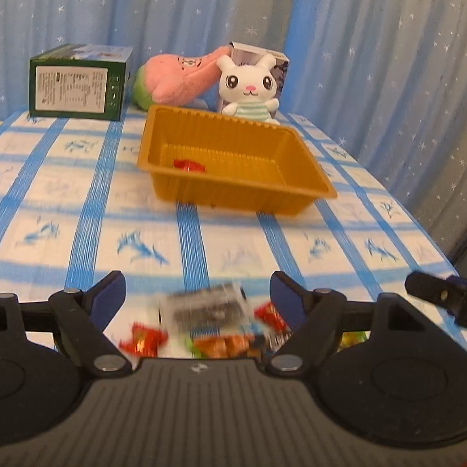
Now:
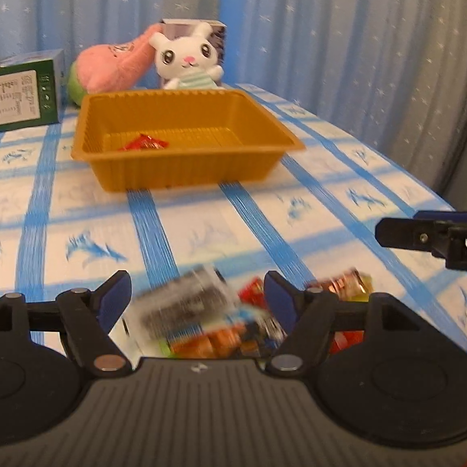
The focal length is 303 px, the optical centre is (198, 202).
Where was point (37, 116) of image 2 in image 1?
[101, 110]
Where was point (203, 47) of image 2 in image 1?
[265, 79]
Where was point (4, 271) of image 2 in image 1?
[60, 252]
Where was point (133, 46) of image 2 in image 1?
[200, 62]
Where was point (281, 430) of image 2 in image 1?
on the gripper
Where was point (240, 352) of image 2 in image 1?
[246, 355]
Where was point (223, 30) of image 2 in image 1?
[286, 64]
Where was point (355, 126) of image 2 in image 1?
[391, 175]
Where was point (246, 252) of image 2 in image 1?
[267, 277]
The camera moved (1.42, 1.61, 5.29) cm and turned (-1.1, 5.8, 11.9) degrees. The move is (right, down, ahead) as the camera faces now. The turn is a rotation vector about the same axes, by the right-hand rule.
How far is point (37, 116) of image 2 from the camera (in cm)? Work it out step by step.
Same point in image 1: (101, 110)
Lens distortion: too large to triangulate
Depth ≈ 49.5 cm
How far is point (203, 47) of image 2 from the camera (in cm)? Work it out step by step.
Same point in image 1: (265, 79)
Lens distortion: too large to triangulate
Depth ≈ 53.4 cm
